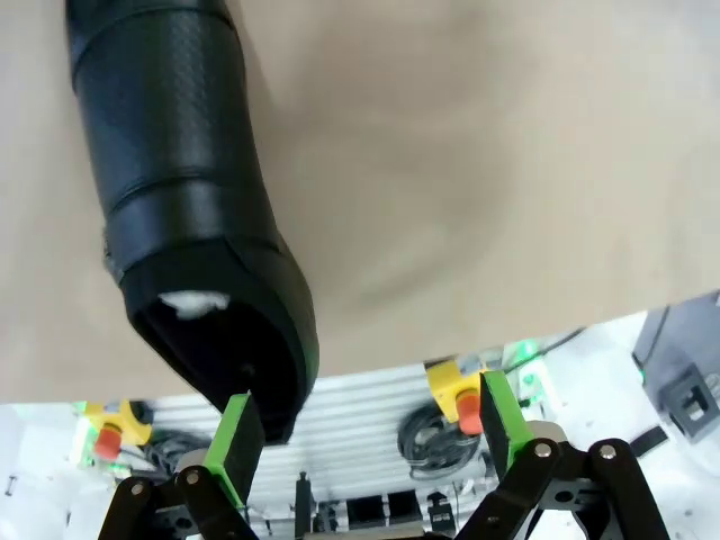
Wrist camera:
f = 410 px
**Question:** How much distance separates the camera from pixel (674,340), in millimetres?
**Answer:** Relative to the camera, pixel (674,340) sits at a depth of 1831 mm.

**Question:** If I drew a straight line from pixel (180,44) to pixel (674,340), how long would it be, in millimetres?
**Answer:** Measured point to point, pixel (180,44) and pixel (674,340) are 2557 mm apart.

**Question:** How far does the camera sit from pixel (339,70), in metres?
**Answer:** The estimated depth of pixel (339,70) from the camera is 0.185 m.

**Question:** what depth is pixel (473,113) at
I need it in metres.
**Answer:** The camera sees pixel (473,113) at a depth of 0.203 m.

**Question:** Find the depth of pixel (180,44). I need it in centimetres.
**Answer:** Along the camera's viewing axis, pixel (180,44) is 13.0 cm out.

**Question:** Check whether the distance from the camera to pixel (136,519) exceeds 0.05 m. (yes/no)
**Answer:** yes

